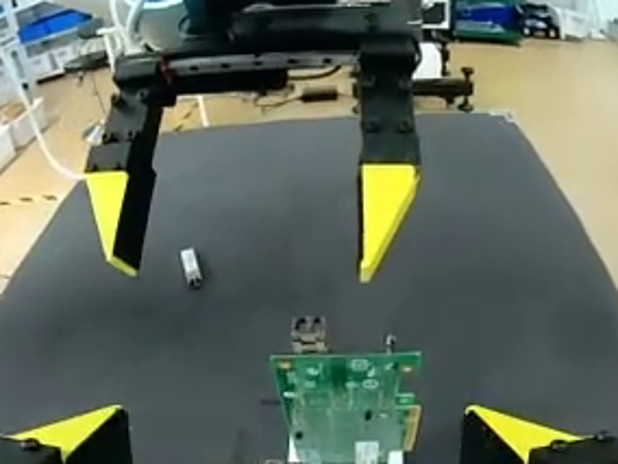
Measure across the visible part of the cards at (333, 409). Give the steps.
Actual span ≈ 6.8 cm
Edges: (284, 410), (419, 408)
Span in pixels = √((419 - 284)² + (410 - 408)²) = 135 px
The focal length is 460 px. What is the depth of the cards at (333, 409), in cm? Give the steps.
Depth = focal length × actual span / span in pixels = 460 × 6.8 / 135 = 23.2 cm
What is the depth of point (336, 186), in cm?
55.5
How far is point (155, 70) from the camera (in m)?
0.19
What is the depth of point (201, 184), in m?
0.60
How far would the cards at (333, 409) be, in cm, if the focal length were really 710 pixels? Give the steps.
Depth = focal length × actual span / span in pixels = 710 × 6.8 / 135 = 35.8 cm
